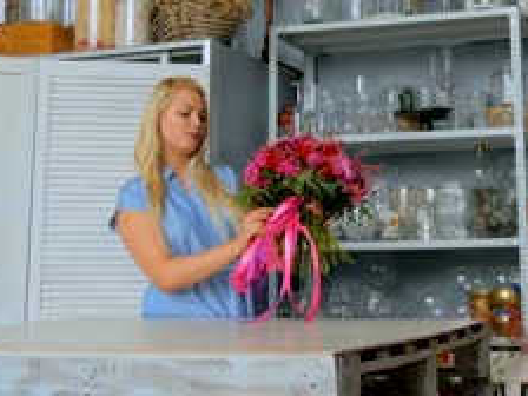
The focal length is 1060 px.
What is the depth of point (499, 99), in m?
3.733
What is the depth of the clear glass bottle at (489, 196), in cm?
360.5
